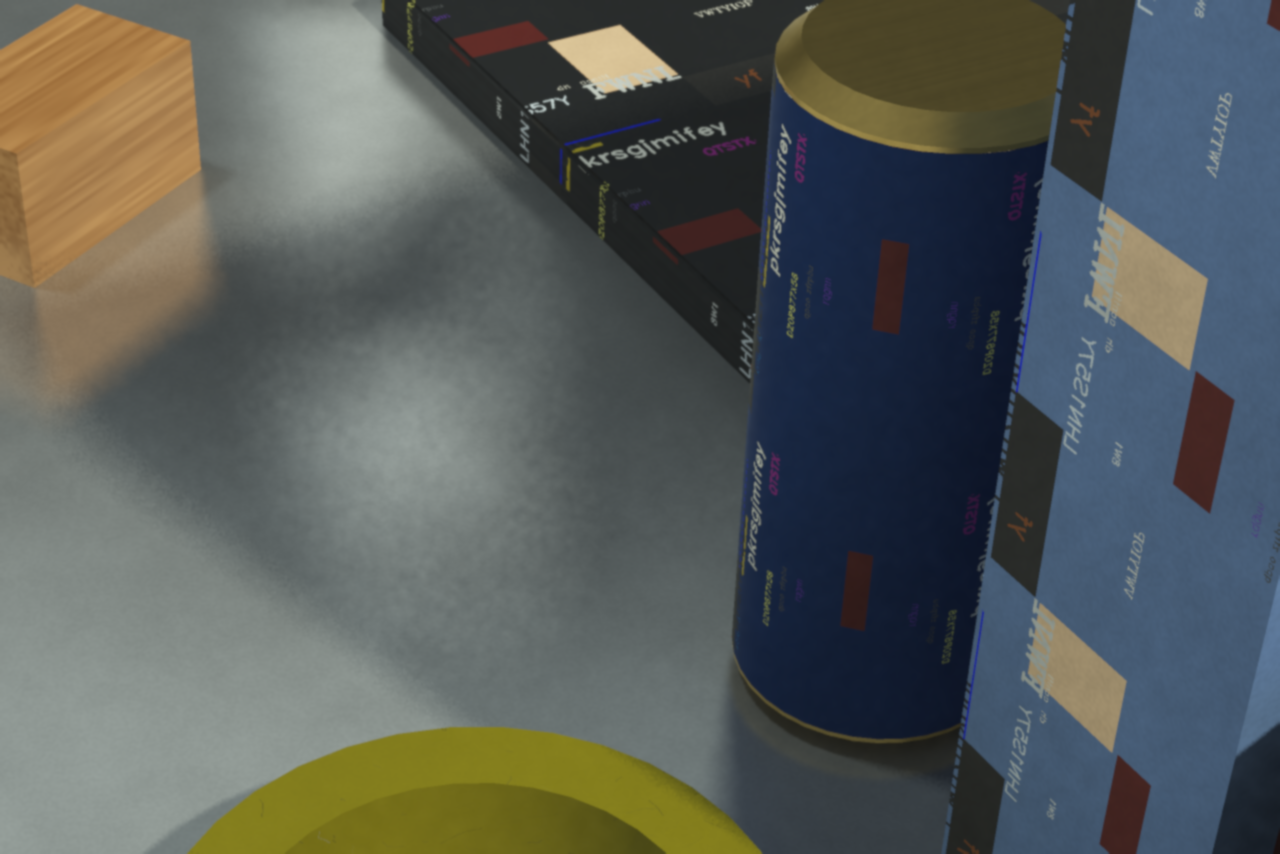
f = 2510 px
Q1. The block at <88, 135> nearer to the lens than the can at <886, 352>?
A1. Nope.

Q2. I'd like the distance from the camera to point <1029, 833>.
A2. ~0.374 m.

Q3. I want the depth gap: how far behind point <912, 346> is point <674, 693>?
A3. ~0.068 m.

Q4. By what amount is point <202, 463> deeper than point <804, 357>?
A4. ~0.108 m.

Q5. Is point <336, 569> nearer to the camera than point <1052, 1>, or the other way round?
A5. Point <336, 569>.

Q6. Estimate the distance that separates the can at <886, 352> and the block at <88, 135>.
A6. ~0.242 m.

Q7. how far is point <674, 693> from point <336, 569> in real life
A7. ~0.075 m.

